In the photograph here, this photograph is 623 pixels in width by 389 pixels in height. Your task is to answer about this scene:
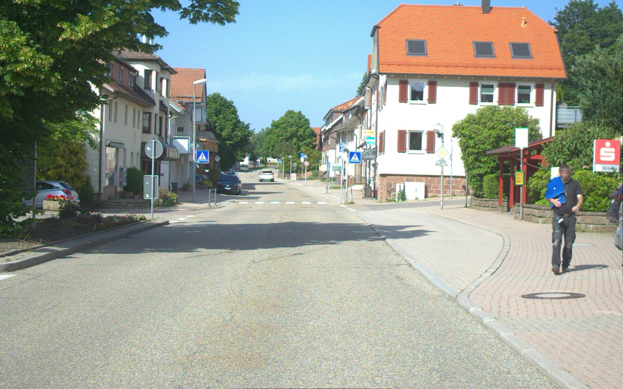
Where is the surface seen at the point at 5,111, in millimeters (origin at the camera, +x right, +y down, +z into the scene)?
(-5339, -1381, 19550)

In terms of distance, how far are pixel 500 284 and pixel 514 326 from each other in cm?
497

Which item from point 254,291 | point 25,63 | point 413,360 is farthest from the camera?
point 25,63

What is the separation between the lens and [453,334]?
11316 mm

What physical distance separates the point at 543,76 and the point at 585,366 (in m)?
56.0

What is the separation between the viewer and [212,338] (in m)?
10.9

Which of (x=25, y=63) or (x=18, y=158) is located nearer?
(x=25, y=63)

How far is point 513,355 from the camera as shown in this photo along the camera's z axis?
9.90 m

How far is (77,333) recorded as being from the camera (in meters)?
11.2

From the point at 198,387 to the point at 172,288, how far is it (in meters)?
7.66

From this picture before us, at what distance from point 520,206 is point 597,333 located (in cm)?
3613

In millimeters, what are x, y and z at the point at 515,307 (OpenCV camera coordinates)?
(2520, 1415, 13575)

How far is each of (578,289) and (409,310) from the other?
3.33 meters

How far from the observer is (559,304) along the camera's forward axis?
13.6 m

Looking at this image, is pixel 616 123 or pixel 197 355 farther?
pixel 616 123

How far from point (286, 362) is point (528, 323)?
3.67 m

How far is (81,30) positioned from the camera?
19373 millimetres

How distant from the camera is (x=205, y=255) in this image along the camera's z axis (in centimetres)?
2303

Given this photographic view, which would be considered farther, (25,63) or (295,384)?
(25,63)

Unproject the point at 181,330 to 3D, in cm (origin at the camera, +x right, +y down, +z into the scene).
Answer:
(-132, 143, 1142)

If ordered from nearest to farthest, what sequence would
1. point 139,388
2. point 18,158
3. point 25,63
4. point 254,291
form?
point 139,388, point 254,291, point 25,63, point 18,158

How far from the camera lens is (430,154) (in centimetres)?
6408

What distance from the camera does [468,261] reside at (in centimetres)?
2164
